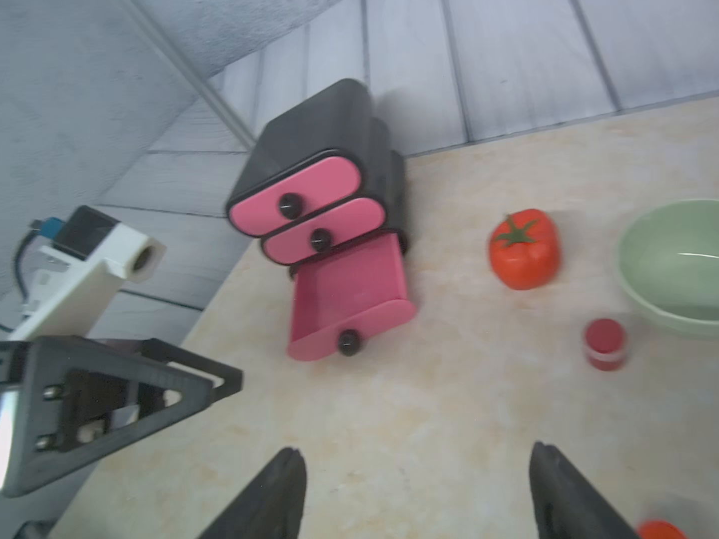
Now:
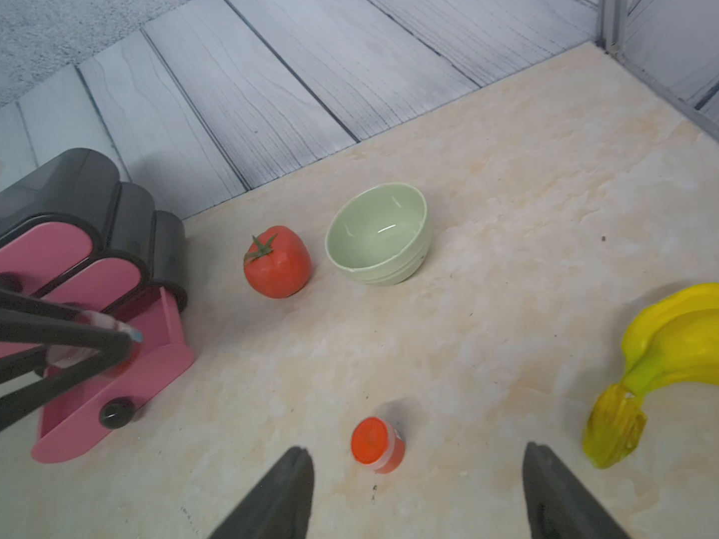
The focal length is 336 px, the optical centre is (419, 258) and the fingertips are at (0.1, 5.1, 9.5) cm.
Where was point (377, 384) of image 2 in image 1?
[648, 461]
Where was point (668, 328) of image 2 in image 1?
out of view
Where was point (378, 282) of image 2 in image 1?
[672, 330]
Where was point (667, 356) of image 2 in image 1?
out of view
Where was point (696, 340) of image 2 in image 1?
out of view
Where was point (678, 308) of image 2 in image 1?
out of view
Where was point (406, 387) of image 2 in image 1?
[696, 486]
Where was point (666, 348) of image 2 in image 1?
out of view
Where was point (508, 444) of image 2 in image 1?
out of view
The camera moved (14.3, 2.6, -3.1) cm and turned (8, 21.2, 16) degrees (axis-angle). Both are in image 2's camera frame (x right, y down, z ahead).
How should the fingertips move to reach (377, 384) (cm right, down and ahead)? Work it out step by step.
In image 1: (648, 461)
Lens distortion: small
Without the rotation = (648, 461) rotated by (-8, -21.2, -16) degrees = (553, 435)
Parallax in x = 553 - 377 = 176 px
Pixels from centre = 553 - 419 = 134 px
Depth = (focal length * move right - pixels from centre * move ahead) / parallax = (336 * 14.3 - 134 * (-3.1)) / 176 = (4804.8 - (-415.4)) / 176 = 5220.2 / 176 = 29.7 cm
Right of the camera ~ -3.7 cm
Down from the camera ~ 10.3 cm
From the fingertips = (right, down, depth) - fingertips = (-3.7, 10.3, 29.7) - (0.1, 5.1, 9.5) = (-3.8, 5.2, 20.2) cm
Between the fingers? no
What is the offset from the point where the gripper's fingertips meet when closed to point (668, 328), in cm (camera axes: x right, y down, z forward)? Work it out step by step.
In image 1: out of view, so can't triangulate
Estimated depth ~ 21.1 cm
Right of the camera ~ 15.7 cm
Down from the camera ~ 4.1 cm
From the fingertips = (right, down, depth) - fingertips = (15.7, 4.1, 21.1) - (0.1, 5.1, 9.5) = (15.6, -1.0, 11.6) cm
Between the fingers? no
